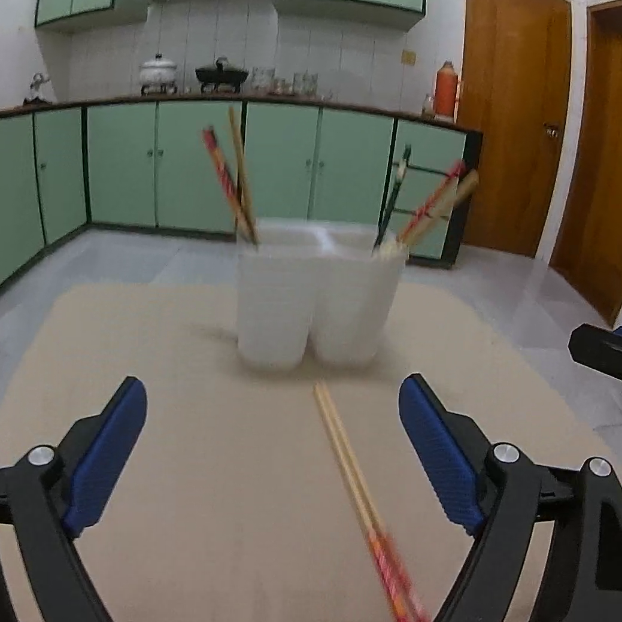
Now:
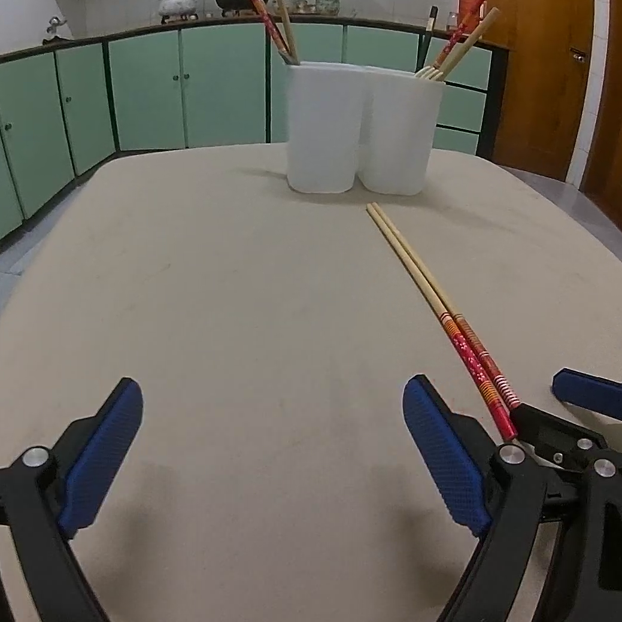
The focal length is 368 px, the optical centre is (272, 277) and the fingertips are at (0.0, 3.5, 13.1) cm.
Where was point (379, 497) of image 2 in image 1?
out of view
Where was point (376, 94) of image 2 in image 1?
[330, 278]
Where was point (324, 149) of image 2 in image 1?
[276, 331]
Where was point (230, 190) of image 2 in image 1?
[184, 359]
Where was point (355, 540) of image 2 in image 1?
out of view
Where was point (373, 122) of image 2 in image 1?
[326, 301]
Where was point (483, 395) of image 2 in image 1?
[392, 610]
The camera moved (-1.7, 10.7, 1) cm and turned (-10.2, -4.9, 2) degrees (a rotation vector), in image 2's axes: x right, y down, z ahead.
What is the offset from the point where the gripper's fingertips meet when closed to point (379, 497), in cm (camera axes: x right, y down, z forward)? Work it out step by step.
Same point in image 1: out of view, so can't triangulate
Depth by eye ≈ 12.6 cm
Right of the camera ≈ 4.4 cm
Down from the camera ≈ 9.0 cm
Offset = (right, down, depth) - fingertips = (4.4, 9.0, 12.6) - (0.0, 3.5, 13.1) = (4.4, 5.5, -0.5) cm
Would the fingertips close on that exact spot? no
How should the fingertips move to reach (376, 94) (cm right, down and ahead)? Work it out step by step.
Same point in image 1: (330, 278)
Lens distortion: too large to triangulate
Depth by eye ≈ 28.5 cm
Right of the camera ≈ 9.1 cm
Down from the camera ≈ -16.1 cm
Offset = (right, down, depth) - fingertips = (9.1, -16.1, 28.5) - (0.0, 3.5, 13.1) = (9.1, -19.6, 15.4) cm
Would the fingertips close on that exact spot? no
